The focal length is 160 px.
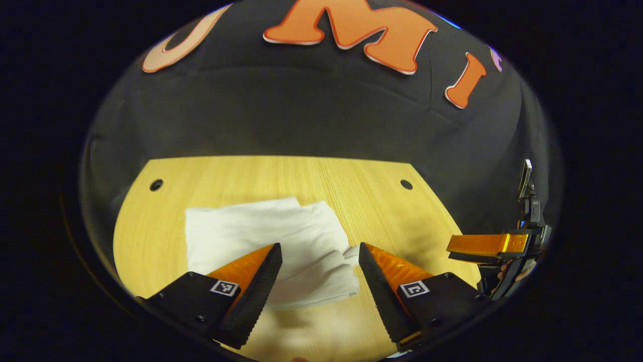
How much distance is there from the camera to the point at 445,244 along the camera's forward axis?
1.074ft

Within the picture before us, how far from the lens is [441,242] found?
1.084 ft
